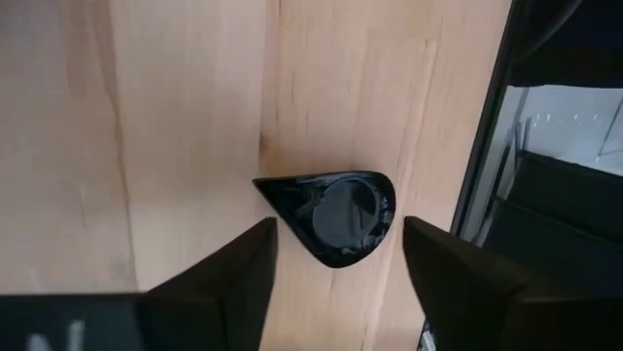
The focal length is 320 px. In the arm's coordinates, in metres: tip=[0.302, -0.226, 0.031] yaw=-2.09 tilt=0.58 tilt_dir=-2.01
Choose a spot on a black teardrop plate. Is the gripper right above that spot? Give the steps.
Black teardrop plate: pixel (334, 216)
Spot straight below the gripper: (311, 213)
Gap right in the picture ≈ 0.011 m
Gap up in the picture ≈ -0.004 m
Picture right, in the arm's axes = (cos(yaw), sin(yaw)) = (cos(-2.09), sin(-2.09)) = (-0.496, -0.868)
Picture up, in the arm's axes = (-sin(yaw), cos(yaw)) = (0.868, -0.496)
Move = gap right · picture right + gap up · picture up = 0.011 · (-0.496, -0.868) + (-0.004) · (0.868, -0.496) = (-0.009, -0.008) m
Goal = tip + move = (0.302, -0.226) + (-0.009, -0.008) = (0.293, -0.234) m
Length of the move = √((-0.009)² + (-0.008)²) = 0.012 m
Lined up (within 0.02 m)? 0.012 < 0.02, so yes
